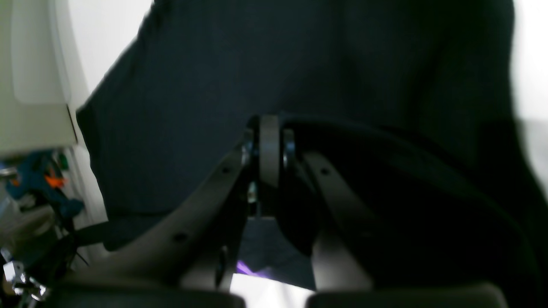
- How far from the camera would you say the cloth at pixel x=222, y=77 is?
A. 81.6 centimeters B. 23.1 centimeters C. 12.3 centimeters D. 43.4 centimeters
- B. 23.1 centimeters
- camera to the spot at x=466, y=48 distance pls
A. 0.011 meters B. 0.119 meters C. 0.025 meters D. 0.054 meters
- B. 0.119 meters
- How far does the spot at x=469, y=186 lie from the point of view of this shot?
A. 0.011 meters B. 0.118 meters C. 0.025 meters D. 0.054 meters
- B. 0.118 meters
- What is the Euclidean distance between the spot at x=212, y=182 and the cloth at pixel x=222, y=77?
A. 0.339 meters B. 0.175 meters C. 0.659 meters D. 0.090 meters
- B. 0.175 meters
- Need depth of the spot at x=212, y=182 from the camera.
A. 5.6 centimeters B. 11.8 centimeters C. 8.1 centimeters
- C. 8.1 centimeters
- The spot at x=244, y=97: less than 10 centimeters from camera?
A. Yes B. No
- B. No
